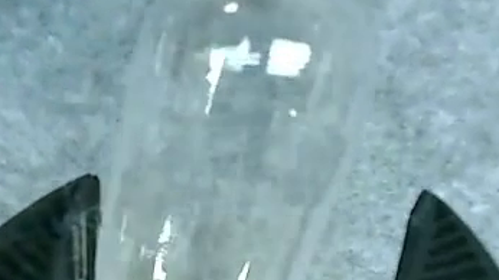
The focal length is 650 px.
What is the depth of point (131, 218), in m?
0.149
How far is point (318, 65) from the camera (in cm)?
13.5
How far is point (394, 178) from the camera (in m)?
0.145
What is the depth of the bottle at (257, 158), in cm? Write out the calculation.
Physical size ~ 5.0 cm
Opposite edges: (119, 128), (339, 177)
Apparent size = sqrt((339 - 119)**2 + (177 - 128)**2) = 225 px
Depth = focal length * physical size / apparent size = 650 * 5.0 / 225 = 14.4 cm
